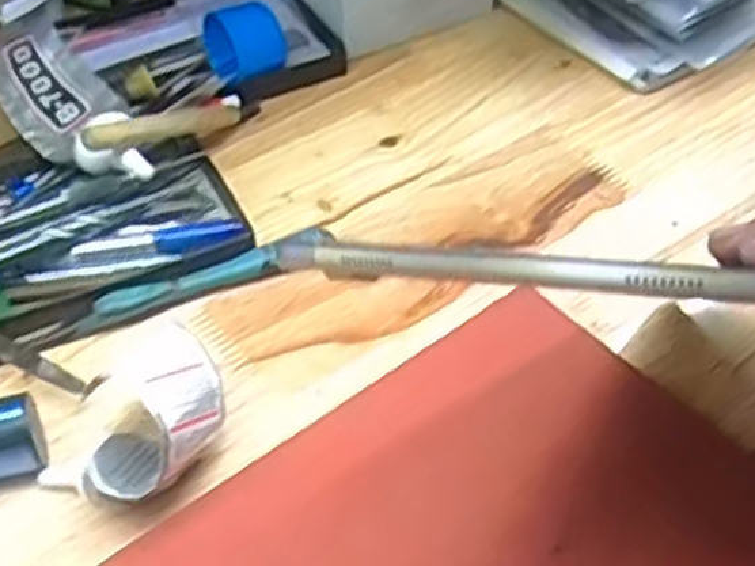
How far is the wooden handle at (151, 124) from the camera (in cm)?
48.3
